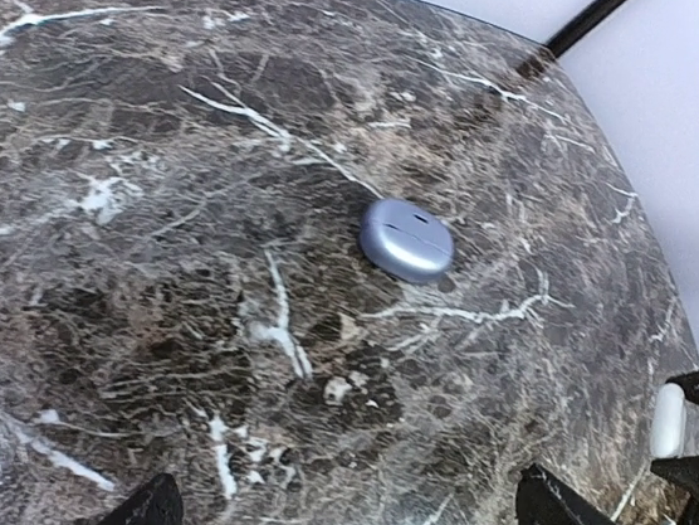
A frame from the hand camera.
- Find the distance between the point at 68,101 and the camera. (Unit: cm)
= 20.5
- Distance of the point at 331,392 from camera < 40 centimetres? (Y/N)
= Y
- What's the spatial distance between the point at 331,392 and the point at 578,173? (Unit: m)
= 0.430
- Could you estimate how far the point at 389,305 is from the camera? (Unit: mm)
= 259
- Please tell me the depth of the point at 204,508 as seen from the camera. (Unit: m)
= 0.166
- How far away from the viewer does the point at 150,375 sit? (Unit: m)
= 0.178
